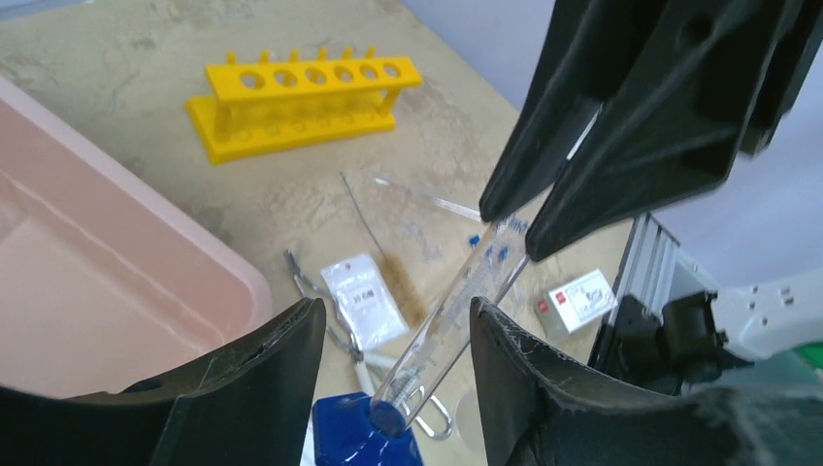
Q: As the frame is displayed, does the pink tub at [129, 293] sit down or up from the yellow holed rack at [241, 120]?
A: Down.
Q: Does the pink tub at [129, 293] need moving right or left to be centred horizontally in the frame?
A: Right.
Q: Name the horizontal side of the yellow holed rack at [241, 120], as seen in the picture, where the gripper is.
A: Right.
